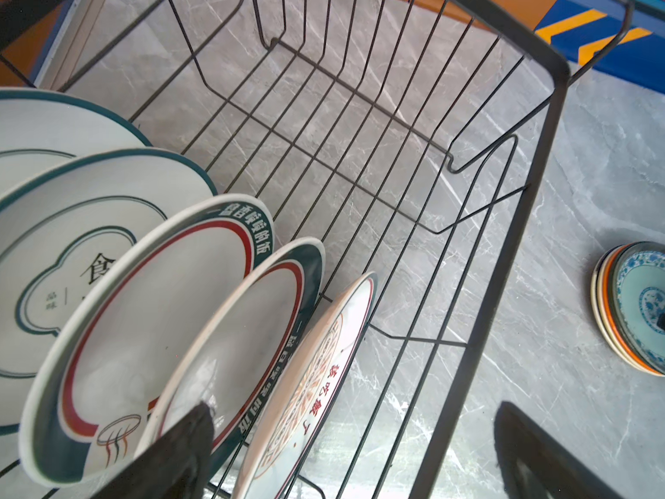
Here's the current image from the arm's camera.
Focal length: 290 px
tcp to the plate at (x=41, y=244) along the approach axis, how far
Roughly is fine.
0.07 m
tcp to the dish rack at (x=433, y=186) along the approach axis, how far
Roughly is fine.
0.29 m
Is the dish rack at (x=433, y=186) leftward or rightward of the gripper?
right
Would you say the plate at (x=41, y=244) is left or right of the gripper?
left
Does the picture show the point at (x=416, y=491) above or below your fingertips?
below
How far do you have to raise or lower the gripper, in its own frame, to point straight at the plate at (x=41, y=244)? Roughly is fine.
up: 0.03 m
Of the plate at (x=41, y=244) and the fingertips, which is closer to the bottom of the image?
the fingertips
